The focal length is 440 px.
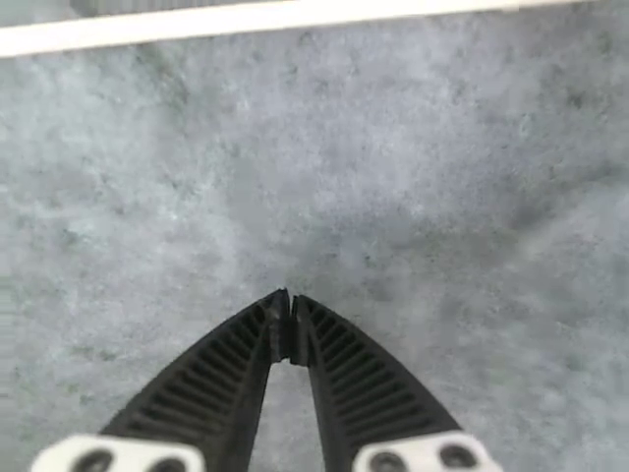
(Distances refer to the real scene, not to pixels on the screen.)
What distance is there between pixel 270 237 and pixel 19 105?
0.069 metres

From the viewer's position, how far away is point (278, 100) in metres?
0.112

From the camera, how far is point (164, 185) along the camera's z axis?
0.377ft

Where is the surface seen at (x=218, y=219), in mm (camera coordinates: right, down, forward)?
(-28, -5, 118)

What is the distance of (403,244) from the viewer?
0.404 feet

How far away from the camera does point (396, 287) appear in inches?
4.96

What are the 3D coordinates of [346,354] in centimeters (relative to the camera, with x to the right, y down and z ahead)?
(0.5, 2.7, 10.1)

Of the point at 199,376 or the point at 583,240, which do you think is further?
the point at 583,240

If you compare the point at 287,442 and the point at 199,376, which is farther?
the point at 287,442

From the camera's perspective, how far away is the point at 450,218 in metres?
0.122

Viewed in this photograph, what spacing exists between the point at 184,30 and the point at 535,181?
3.86 inches

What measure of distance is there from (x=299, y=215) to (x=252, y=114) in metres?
0.029

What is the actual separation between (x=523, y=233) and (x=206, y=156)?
3.49 inches

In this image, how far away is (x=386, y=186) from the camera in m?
0.119

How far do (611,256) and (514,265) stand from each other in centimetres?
2.8

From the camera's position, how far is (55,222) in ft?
0.379

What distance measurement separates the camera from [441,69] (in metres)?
0.112

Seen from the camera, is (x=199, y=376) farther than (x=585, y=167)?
No

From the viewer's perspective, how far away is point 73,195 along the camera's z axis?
4.49 inches

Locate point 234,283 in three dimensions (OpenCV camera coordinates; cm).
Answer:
(-2.5, 1.3, 12.3)

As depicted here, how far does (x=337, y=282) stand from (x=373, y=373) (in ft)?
0.112
